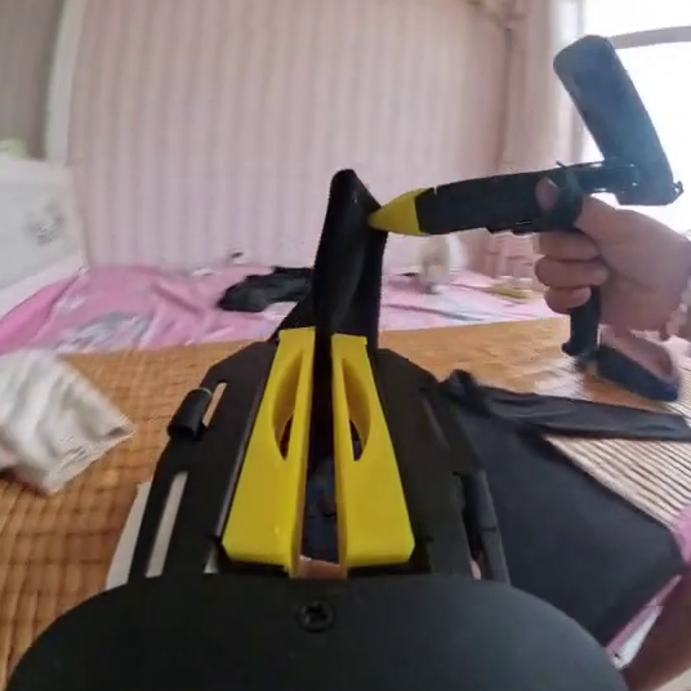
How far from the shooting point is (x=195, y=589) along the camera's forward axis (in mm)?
48

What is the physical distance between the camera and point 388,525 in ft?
0.22

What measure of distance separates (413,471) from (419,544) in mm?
17

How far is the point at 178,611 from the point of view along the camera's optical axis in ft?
0.15

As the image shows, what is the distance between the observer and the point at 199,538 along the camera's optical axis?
0.199 ft

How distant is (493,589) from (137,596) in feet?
0.19

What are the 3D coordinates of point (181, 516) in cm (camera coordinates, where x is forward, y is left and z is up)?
(6.4, 3.3, -3.5)

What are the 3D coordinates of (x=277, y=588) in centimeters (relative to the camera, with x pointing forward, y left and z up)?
(5.1, 1.0, -3.9)

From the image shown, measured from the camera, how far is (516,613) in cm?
4.7

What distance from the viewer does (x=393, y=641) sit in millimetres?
44

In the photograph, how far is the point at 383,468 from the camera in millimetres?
77

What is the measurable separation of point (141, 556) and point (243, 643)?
0.093 feet

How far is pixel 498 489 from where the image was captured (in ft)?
1.59

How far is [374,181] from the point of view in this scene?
2065 millimetres

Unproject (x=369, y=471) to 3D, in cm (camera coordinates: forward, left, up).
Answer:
(7.6, -0.5, -2.7)
